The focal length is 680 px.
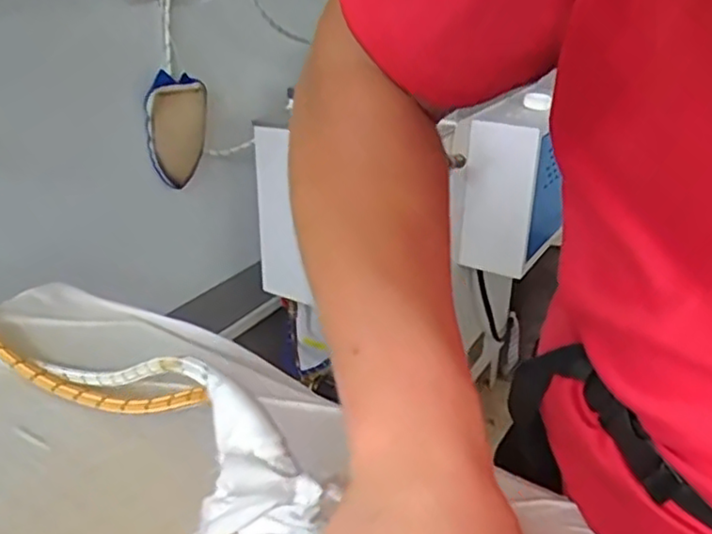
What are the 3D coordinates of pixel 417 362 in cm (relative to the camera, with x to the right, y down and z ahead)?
(2.7, 4.3, 30.4)

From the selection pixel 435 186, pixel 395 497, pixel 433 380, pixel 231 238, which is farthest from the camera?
pixel 231 238

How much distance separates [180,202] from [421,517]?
1.272 metres

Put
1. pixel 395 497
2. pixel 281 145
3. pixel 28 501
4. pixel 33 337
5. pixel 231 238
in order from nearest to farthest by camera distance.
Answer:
pixel 395 497, pixel 28 501, pixel 33 337, pixel 281 145, pixel 231 238

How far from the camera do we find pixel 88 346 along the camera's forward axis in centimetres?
70.0

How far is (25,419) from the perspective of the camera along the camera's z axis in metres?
0.578

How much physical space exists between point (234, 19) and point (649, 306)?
4.068ft

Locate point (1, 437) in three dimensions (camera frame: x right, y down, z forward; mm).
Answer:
(-291, 140, 560)

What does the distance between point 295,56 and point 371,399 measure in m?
1.399

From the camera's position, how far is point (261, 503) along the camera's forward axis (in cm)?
34.3

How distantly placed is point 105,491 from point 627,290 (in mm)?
395

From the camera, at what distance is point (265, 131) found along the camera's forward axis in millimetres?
1418

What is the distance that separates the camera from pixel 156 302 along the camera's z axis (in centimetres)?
156.3

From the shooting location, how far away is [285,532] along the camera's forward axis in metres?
0.348

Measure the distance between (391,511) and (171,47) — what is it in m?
1.188

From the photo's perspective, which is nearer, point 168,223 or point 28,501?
point 28,501

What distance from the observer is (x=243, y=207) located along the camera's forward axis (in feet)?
5.227

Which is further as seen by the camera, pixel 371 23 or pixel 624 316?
pixel 624 316

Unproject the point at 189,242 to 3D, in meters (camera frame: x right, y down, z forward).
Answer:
(-0.376, -0.056, 1.540)

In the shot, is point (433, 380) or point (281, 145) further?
point (281, 145)

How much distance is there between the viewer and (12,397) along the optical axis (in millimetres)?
609

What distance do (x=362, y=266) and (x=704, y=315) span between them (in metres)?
0.154

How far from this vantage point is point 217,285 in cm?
164.1
